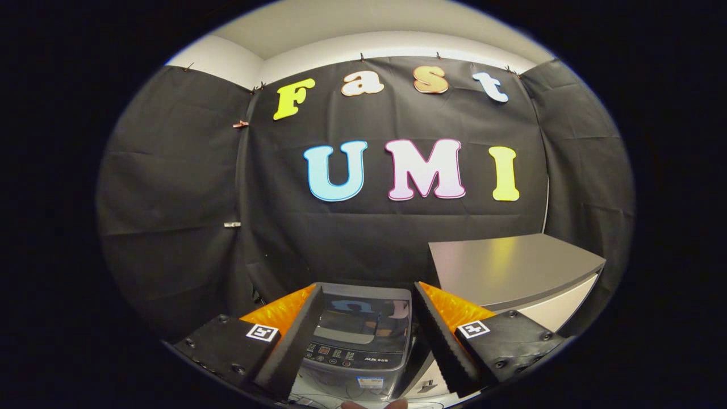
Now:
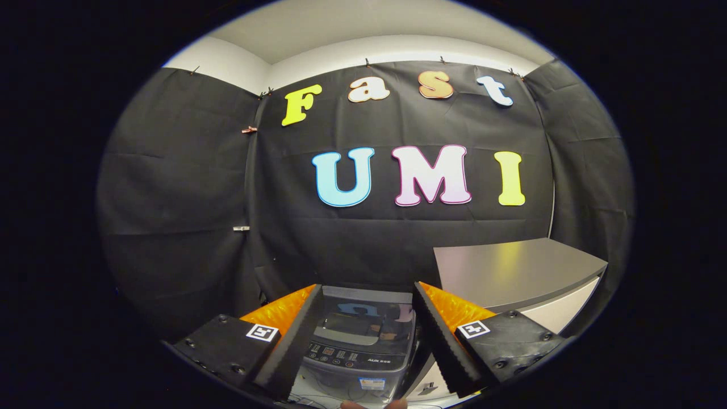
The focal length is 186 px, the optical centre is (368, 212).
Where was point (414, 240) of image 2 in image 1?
[408, 235]
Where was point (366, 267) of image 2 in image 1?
[359, 262]
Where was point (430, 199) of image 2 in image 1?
[424, 193]
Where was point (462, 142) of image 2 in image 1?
[456, 136]
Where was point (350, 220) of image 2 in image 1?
[342, 215]
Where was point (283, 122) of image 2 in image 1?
[274, 117]
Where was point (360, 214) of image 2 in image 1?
[352, 208]
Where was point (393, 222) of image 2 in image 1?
[387, 216]
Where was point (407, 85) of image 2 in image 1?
[402, 79]
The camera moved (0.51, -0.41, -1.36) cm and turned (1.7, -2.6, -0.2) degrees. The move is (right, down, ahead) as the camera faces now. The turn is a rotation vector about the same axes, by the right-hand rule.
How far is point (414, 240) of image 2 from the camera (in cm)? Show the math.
Match in image 1: (408, 235)
Lens distortion: small
Without the rotation = (408, 235) rotated by (-1.7, 2.6, 0.2) degrees = (417, 241)
Parallax in x = 417 - 414 = 3 px, too small to triangulate
Estimated depth ≈ 81.3 cm
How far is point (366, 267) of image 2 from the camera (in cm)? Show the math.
Match in image 1: (359, 262)
Lens distortion: too large to triangulate
Estimated depth ≈ 86.2 cm
